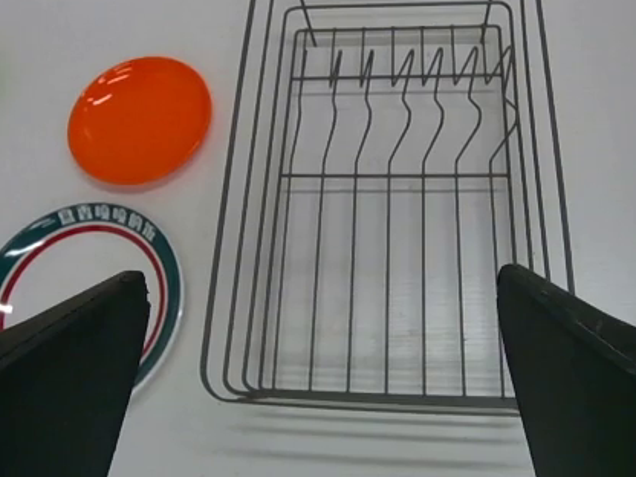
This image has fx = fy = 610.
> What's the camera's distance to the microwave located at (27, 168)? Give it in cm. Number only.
Not in the image
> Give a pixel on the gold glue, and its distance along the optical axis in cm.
Not visible
> At which pixel can you see the dish rack, and how far away, in cm?
(386, 182), 56.5 cm
